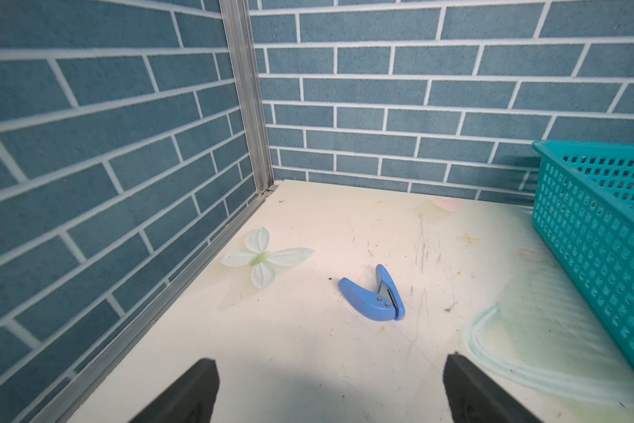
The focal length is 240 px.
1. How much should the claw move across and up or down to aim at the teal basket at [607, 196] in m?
0.247 m right, then 0.013 m up
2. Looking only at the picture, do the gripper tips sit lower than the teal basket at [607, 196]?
Yes
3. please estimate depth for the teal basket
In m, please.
Roughly 0.212 m
